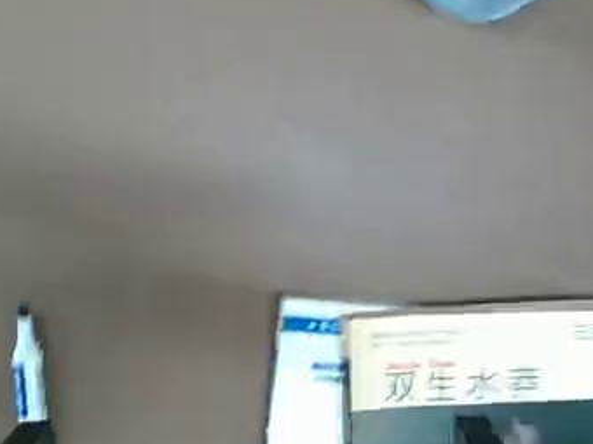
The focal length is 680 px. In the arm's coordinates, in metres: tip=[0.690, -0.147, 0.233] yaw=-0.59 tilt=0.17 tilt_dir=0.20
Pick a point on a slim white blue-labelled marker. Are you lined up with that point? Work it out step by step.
Slim white blue-labelled marker: pixel (27, 364)
Spot straight below the gripper: (238, 286)
Gap right in the image ≈ -0.112 m
Gap up in the image ≈ -0.038 m
Image right, in the arm's axes = (cos(yaw), sin(yaw)) = (cos(-0.59), sin(-0.59)) = (0.831, -0.556)
Image up, in the arm's axes = (-sin(yaw), cos(yaw)) = (0.556, 0.831)
Move = gap right · image right + gap up · image up = -0.112 · (0.831, -0.556) + (-0.038) · (0.556, 0.831) = (-0.114, 0.031) m
Target = tip + move = (0.690, -0.147) + (-0.114, 0.031) = (0.576, -0.116) m
Length of the move = √((-0.114)² + 0.031²) = 0.118 m
Lined up (within 0.02 m)? 0.118 ≥ 0.02, so no
